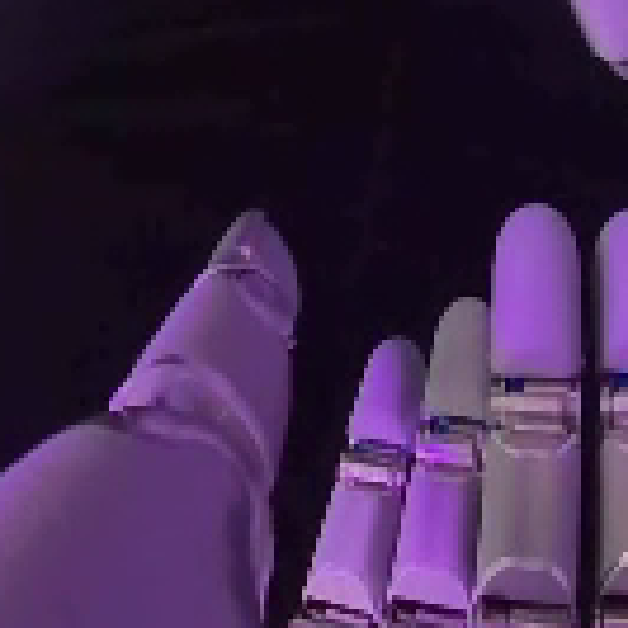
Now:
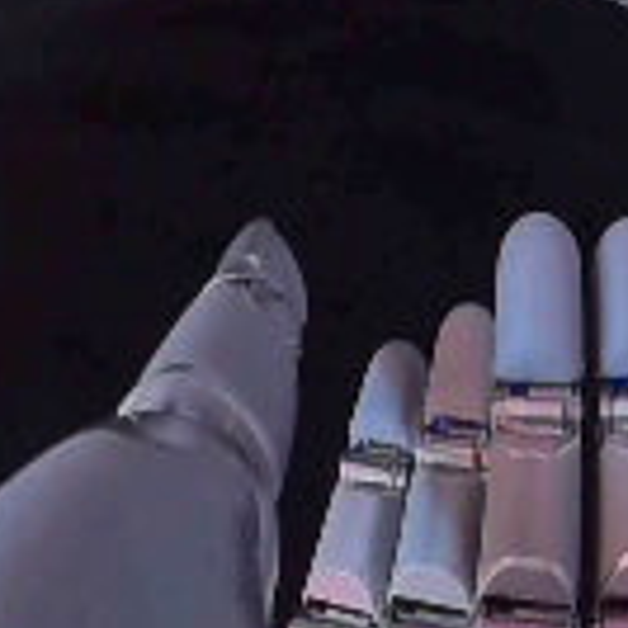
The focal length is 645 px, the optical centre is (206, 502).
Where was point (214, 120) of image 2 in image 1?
[270, 170]
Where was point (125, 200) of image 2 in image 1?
[180, 251]
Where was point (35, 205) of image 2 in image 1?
[90, 254]
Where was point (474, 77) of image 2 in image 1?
[533, 126]
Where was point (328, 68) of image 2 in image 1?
[384, 117]
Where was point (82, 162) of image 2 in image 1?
[137, 211]
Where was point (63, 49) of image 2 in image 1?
[117, 95]
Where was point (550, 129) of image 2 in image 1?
[610, 179]
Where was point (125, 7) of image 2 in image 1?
[178, 52]
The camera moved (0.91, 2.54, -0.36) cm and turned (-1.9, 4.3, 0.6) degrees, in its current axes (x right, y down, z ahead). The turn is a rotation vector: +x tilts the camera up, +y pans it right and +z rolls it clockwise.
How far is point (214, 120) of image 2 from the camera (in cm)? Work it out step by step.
In image 1: (270, 170)
Lens distortion: too large to triangulate
Estimated depth ≈ 70.2 cm
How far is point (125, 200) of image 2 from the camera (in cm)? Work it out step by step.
In image 1: (180, 251)
Lens distortion: too large to triangulate
Estimated depth ≈ 72.3 cm
